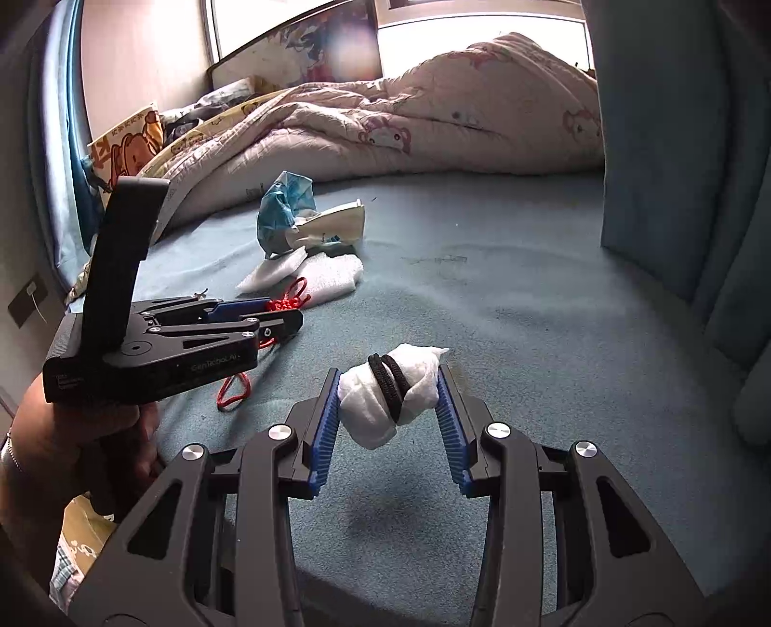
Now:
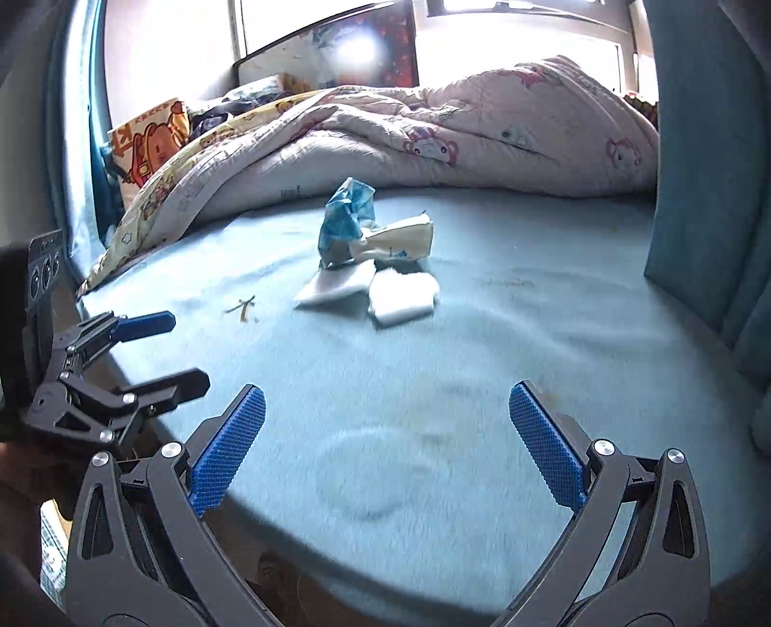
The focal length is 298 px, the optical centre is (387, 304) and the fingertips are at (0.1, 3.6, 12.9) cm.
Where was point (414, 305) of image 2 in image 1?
[335, 285]
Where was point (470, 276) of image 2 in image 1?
[400, 256]
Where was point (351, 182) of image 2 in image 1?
[285, 175]
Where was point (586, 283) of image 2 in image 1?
[527, 257]
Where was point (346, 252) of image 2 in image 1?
[284, 241]
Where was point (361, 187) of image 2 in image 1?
[296, 179]
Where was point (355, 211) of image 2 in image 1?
[291, 202]
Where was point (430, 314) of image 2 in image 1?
[351, 294]
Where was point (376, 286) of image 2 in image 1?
[302, 270]
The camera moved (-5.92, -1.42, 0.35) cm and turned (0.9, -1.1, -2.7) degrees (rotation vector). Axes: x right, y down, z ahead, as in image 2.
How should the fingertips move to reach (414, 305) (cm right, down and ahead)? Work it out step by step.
Match in image 1: (335, 285)
Lens distortion: small
With the camera's turn undone = (335, 285) rotated by (-0.9, 1.1, 2.7) degrees = (342, 287)
Parallax in x = 342 - 414 = -72 px
Pixels from centre = 342 - 387 = -45 px
Depth = (focal length * move right - pixels from centre * move ahead) / parallax = (298 * (-5.92) - (-45) * 0.35) / (-72) = (-1764.16 - (-15.75)) / (-72) = -1748.41 / (-72) = 24.3 cm
Right of the camera = (x - centre x) * depth / focal length = (414 - 387) * 24.3 / 298 = 2.2 cm
Down from the camera = (y - centre y) * depth / focal length = (305 - 304) * 24.3 / 298 = 0.1 cm
Offset = (right, down, depth) - fingertips = (2.2, 0.1, 24.3) - (0.1, 3.6, 12.9) = (2.1, -3.5, 11.4) cm
Between the fingers? no
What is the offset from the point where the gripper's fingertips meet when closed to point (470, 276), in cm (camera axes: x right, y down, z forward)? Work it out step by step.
Match in image 1: (400, 256)
Lens distortion: small
With the camera's turn undone = (400, 256) rotated by (-0.9, 1.1, 2.7) degrees = (408, 262)
Parallax in x = 408 - 470 = -62 px
Pixels from centre = 408 - 387 = 21 px
Depth = (focal length * move right - pixels from centre * move ahead) / parallax = (298 * (-5.92) - 21 * 0.35) / (-62) = (-1764.16 - 7.35) / (-62) = -1771.51 / (-62) = 28.6 cm
Right of the camera ≈ 8.1 cm
Down from the camera ≈ -2.8 cm
Offset = (right, down, depth) - fingertips = (8.1, -2.8, 28.6) - (0.1, 3.6, 12.9) = (8.0, -6.4, 15.7) cm
Between the fingers? no
